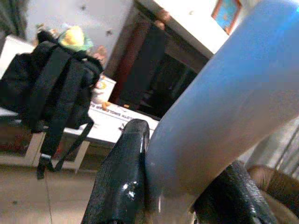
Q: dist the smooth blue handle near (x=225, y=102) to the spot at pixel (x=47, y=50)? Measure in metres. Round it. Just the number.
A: 0.57
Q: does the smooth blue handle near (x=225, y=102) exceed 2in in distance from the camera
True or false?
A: true
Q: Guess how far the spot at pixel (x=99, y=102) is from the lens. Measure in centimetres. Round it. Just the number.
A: 75
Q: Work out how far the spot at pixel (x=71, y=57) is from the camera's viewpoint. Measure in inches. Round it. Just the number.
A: 21
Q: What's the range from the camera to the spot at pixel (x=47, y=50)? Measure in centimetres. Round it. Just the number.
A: 51
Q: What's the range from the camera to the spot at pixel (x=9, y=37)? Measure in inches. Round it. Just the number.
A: 40
